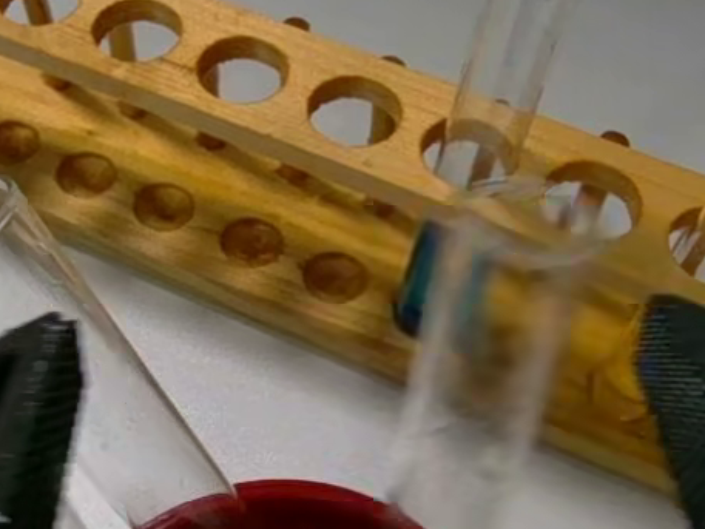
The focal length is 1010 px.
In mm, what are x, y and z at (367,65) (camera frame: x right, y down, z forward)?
(3, -47, 249)

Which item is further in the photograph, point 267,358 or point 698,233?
point 267,358

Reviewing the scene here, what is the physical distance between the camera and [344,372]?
0.988ft

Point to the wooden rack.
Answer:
(151,40)

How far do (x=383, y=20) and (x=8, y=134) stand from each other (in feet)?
0.485

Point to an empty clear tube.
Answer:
[482, 380]

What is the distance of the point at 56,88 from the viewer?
335 mm

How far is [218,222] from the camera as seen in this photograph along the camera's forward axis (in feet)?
1.024

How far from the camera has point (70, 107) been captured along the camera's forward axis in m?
0.332

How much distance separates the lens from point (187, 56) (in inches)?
9.75

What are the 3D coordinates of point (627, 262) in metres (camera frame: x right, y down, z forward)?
(0.059, 0.000, 0.225)

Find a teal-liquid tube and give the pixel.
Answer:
(420, 272)

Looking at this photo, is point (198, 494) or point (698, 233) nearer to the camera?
point (198, 494)

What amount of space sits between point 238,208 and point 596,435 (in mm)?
127

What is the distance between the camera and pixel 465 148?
0.231 metres

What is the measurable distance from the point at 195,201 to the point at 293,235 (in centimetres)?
3.3

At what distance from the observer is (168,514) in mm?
168

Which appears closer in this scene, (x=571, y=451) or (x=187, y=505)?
(x=187, y=505)

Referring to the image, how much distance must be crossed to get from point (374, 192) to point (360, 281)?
7.4cm

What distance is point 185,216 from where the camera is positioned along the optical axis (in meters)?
0.317
